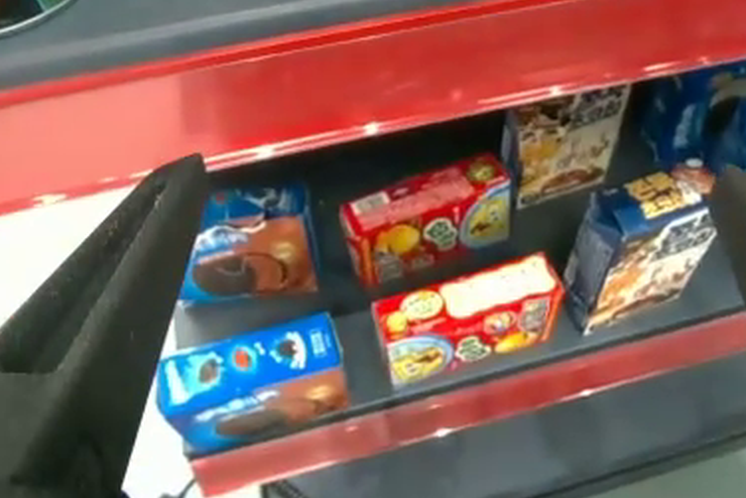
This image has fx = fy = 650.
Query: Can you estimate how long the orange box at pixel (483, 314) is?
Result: Approx. 15.3 centimeters
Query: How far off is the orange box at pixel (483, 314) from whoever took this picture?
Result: Approx. 51.8 centimeters
